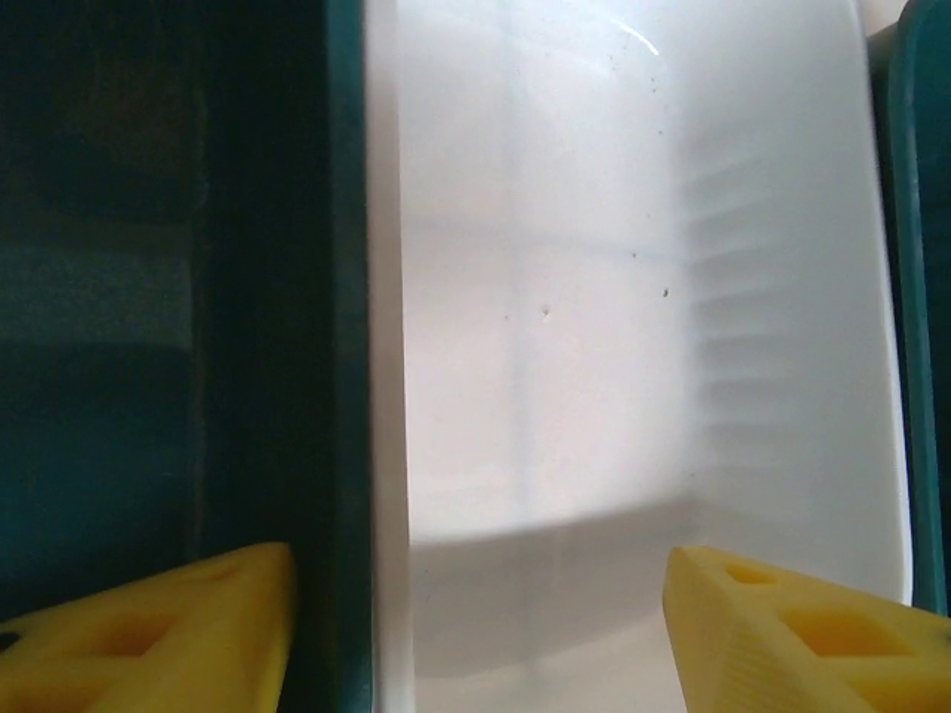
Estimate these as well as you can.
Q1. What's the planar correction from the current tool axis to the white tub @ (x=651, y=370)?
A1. right: 6.2 cm, then down: 2.5 cm

